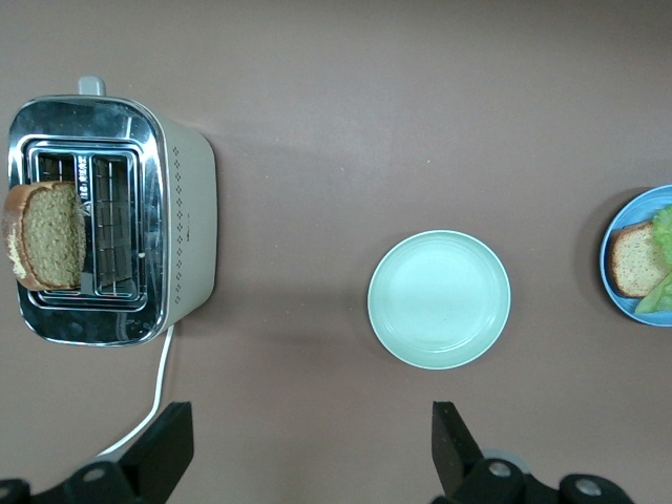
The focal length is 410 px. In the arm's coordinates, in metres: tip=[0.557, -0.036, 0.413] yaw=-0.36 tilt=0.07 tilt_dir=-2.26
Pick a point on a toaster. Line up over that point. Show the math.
Toaster: at (141, 170)
Spot straight below the gripper: (338, 255)
Error right in the picture ≈ -0.184 m
Error up in the picture ≈ 0.112 m
Picture right, in the arm's axes = (cos(yaw), sin(yaw)) = (cos(-0.36), sin(-0.36)) = (0.936, -0.352)
Picture up, in the arm's axes = (-sin(yaw), cos(yaw)) = (0.352, 0.936)
Move = error right · picture right + error up · picture up = -0.184 · (0.936, -0.352) + 0.112 · (0.352, 0.936) = (-0.133, 0.170) m
New position = tip + move = (0.557, -0.036) + (-0.133, 0.170) = (0.424, 0.134) m
Distance to move = √((-0.133)² + 0.170²) = 0.216 m
Already lined up (within 0.02 m)? 0.216 ≥ 0.02, so no
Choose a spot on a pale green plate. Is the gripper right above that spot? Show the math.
Pale green plate: at (439, 289)
Spot straight below the gripper: (338, 255)
Error right in the picture ≈ 0.143 m
Error up in the picture ≈ -0.050 m
Picture right, in the arm's axes = (cos(yaw), sin(yaw)) = (cos(-0.36), sin(-0.36)) = (0.936, -0.352)
Picture up, in the arm's axes = (-sin(yaw), cos(yaw)) = (0.352, 0.936)
Move = error right · picture right + error up · picture up = 0.143 · (0.936, -0.352) + (-0.050) · (0.352, 0.936) = (0.116, -0.097) m
New position = tip + move = (0.557, -0.036) + (0.116, -0.097) = (0.673, -0.133) m
Distance to move = √(0.116² + (-0.097)²) = 0.151 m
Lined up (within 0.02 m)? 0.151 ≥ 0.02, so no
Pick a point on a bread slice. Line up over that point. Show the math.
Bread slice: at (43, 221)
Spot straight below the gripper: (338, 255)
Error right in the picture ≈ -0.268 m
Error up in the picture ≈ 0.067 m
Picture right, in the arm's axes = (cos(yaw), sin(yaw)) = (cos(-0.36), sin(-0.36)) = (0.936, -0.352)
Picture up, in the arm's axes = (-sin(yaw), cos(yaw)) = (0.352, 0.936)
Move = error right · picture right + error up · picture up = -0.268 · (0.936, -0.352) + 0.067 · (0.352, 0.936) = (-0.227, 0.157) m
New position = tip + move = (0.557, -0.036) + (-0.227, 0.157) = (0.330, 0.121) m
Distance to move = √((-0.227)² + 0.157²) = 0.276 m
Already lined up (within 0.02 m)? 0.276 ≥ 0.02, so no
